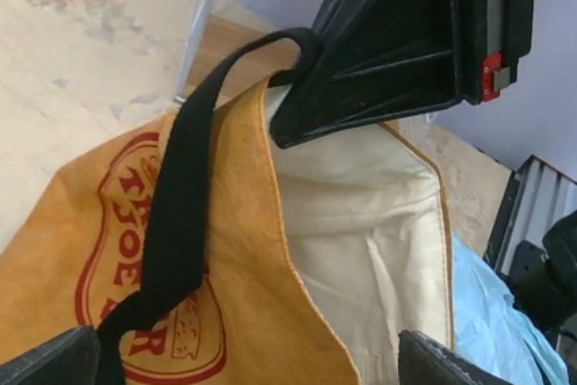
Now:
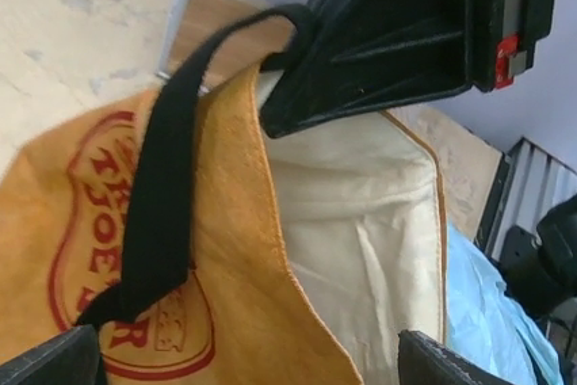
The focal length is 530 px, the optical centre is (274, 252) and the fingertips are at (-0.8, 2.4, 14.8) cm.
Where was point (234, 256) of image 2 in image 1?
[243, 255]
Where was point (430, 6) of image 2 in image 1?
[421, 28]
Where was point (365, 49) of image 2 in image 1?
[363, 67]
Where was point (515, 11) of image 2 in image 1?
[497, 31]
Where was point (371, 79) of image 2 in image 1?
[371, 94]
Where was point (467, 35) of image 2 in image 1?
[456, 53]
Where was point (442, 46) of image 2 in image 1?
[434, 64]
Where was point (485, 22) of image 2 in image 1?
[470, 41]
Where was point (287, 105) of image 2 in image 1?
[295, 117]
